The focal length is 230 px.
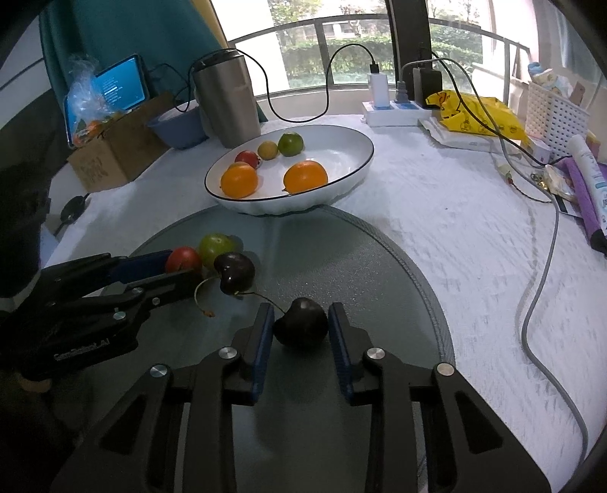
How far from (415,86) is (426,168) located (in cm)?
19.6

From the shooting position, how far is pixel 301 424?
9.3 cm

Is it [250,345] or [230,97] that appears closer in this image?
[250,345]

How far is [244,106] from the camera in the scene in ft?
1.02

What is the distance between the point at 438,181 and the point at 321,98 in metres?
1.78

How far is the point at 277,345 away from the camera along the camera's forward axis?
0.13 meters

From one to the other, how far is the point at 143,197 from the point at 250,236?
252 millimetres

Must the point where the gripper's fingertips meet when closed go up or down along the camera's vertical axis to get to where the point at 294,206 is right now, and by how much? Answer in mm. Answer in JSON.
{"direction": "up", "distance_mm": 68}

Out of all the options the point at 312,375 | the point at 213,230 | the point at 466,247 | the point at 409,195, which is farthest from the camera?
the point at 213,230

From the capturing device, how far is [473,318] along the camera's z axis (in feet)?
0.35

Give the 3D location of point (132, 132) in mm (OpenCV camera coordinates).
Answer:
(-348, -238, 349)

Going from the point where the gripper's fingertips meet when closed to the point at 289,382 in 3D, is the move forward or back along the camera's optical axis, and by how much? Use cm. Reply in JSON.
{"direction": "back", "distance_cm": 1.9}

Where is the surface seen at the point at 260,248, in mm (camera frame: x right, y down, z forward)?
(-31, 1, 182)

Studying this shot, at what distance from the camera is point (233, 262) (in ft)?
0.47

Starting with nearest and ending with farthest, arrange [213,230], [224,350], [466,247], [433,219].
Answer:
1. [224,350]
2. [466,247]
3. [433,219]
4. [213,230]

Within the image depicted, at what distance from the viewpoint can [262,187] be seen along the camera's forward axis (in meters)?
0.23

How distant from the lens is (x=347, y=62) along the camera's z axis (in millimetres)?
1372

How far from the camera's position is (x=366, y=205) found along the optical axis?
194 mm

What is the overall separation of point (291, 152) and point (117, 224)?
28.4 cm

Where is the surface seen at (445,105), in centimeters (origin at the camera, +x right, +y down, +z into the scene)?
(19.5, -19.0, 22.4)

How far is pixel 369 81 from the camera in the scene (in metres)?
0.29

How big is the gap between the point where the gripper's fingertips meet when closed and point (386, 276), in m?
0.06

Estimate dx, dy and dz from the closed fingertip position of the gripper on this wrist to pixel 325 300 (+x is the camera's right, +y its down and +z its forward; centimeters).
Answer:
(1.4, -0.4, 1.2)

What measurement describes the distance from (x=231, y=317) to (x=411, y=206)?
0.17m

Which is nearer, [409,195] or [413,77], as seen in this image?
[409,195]

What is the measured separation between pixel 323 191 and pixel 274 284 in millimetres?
76

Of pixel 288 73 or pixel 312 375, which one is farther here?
pixel 288 73
